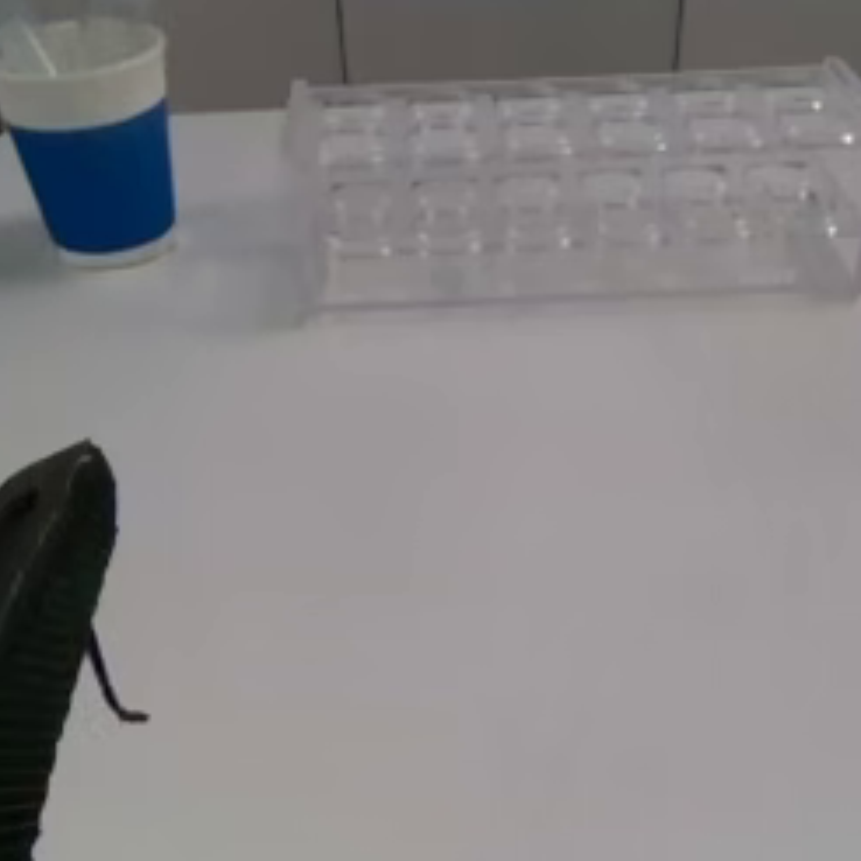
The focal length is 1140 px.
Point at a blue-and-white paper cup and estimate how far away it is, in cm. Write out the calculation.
Pixel: (89, 113)
Endpoints: (71, 21), (88, 262)
Apparent size = √((88 − 71)² + (262 − 21)²) = 242 px
Physical size ≈ 10.6 cm
Distance = focal length × physical size / apparent size = 1140 × 10.6 / 242 = 49.9 cm
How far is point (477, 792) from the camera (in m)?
0.295
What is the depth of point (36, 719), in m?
0.096
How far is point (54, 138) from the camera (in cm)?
47.6
